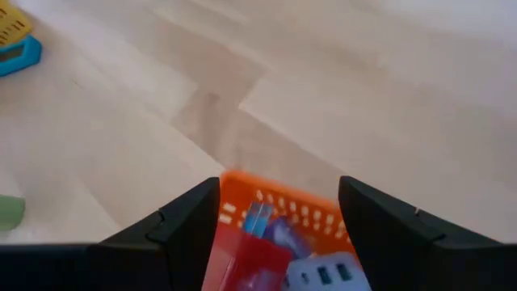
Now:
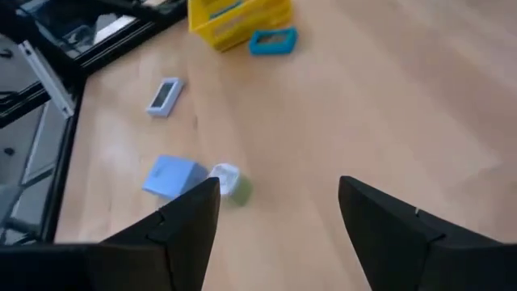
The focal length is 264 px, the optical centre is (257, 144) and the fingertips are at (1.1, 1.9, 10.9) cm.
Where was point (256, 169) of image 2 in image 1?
[25, 183]
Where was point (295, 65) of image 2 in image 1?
[47, 75]
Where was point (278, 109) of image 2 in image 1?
[37, 121]
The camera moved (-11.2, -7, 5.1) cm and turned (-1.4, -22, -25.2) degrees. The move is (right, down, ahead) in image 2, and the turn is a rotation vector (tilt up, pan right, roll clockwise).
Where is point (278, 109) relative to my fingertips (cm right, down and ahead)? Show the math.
Match in image 1: (37, 121)
Lens distortion: small
Corrected for the turn = (37, 121) rotated by (1.4, 22, 25.2) degrees = (194, 64)
Parallax in x = 194 - 278 = -84 px
Pixels from centre = 194 - 257 = -63 px
Depth = (focal length * move right - pixels from centre * move ahead) / parallax = (264 * (-11.2) - (-63) * 5.1) / (-84) = (-2956.8 - (-321.3)) / (-84) = -2635.5 / (-84) = 31.4 cm
Right of the camera = (x - centre x) * depth / focal length = (278 - 257) * 31.4 / 264 = 2.5 cm
Down from the camera = (y - centre y) * depth / focal length = (109 - 144) * 31.4 / 264 = -4.2 cm
Offset = (right, down, depth) - fingertips = (2.5, -4.2, 31.4) - (1.1, 1.9, 10.9) = (1.4, -6.1, 20.5) cm
Between the fingers? no
